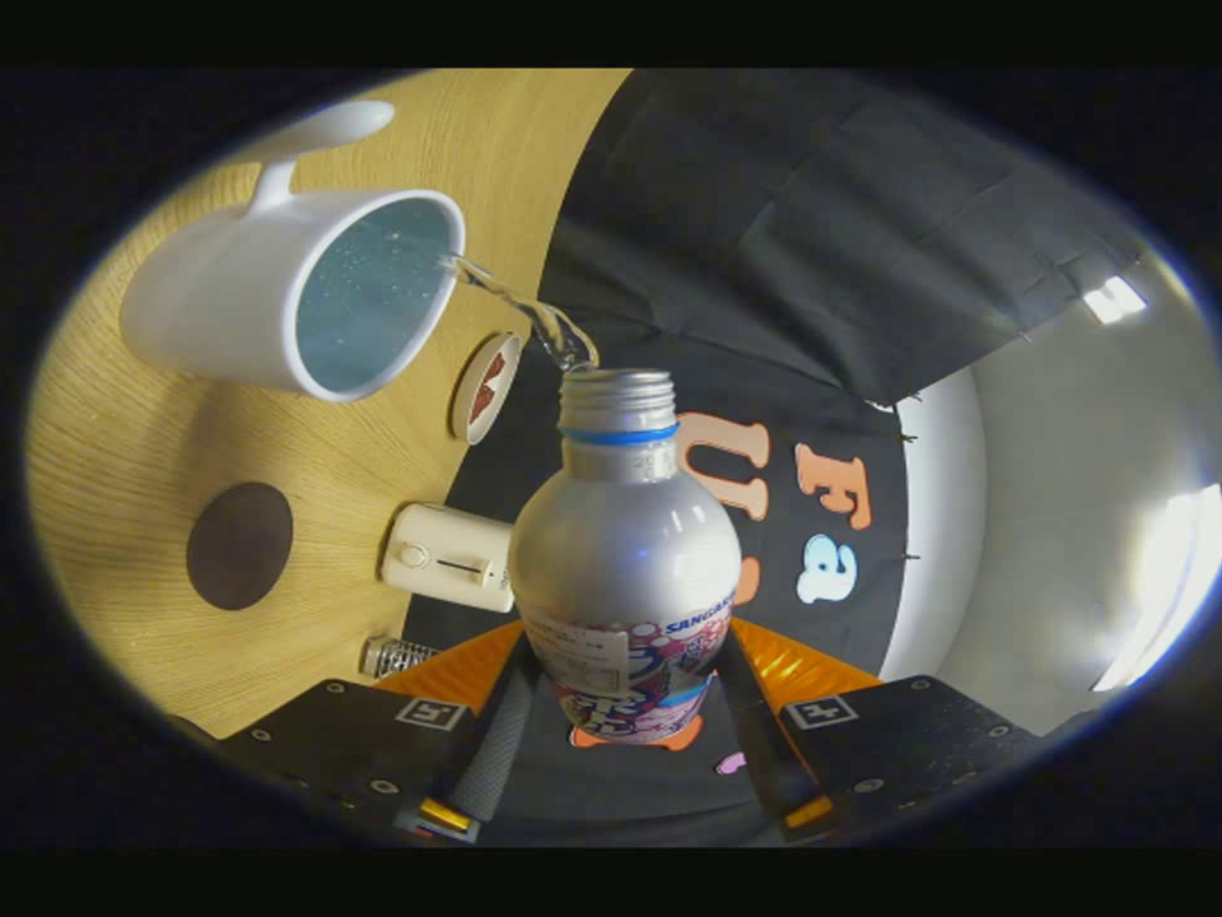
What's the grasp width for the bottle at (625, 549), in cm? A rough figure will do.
6 centimeters

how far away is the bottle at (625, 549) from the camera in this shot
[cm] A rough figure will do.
9 centimeters

